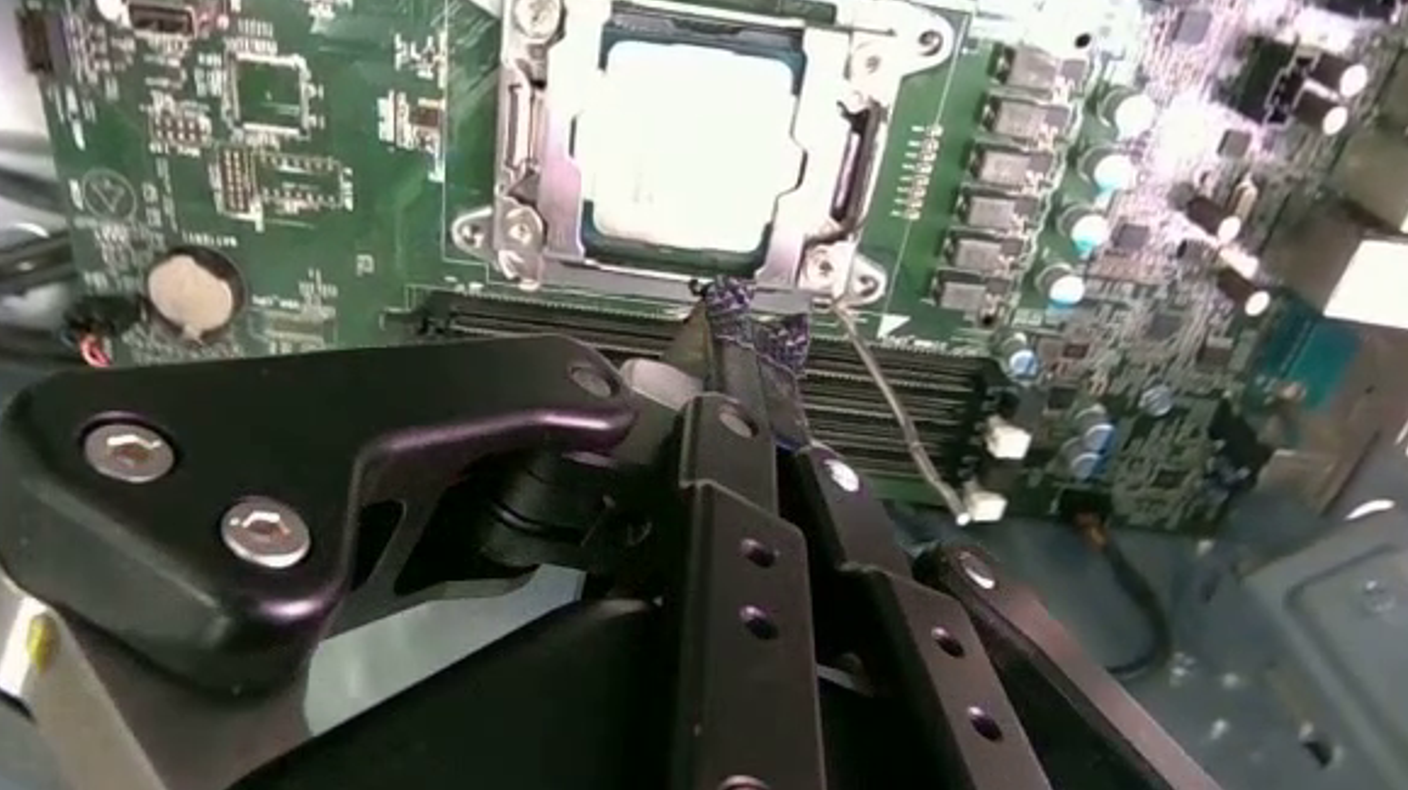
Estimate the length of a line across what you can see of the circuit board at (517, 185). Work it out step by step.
Physical size ≈ 28.5 cm
Endpoints: (69, 185), (1321, 185)
Apparent size = 1321 − 69 = 1252 px
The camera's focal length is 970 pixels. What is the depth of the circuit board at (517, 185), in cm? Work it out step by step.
Depth = focal length × physical size ÷ apparent size = 970 × 28.5 ÷ 1252 = 22.1 cm
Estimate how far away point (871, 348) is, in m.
0.238
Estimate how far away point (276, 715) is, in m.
0.070
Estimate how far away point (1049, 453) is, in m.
0.255
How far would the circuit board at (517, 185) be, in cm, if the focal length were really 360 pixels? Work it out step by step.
Depth = focal length × physical size ÷ apparent size = 360 × 28.5 ÷ 1252 = 8.2 cm
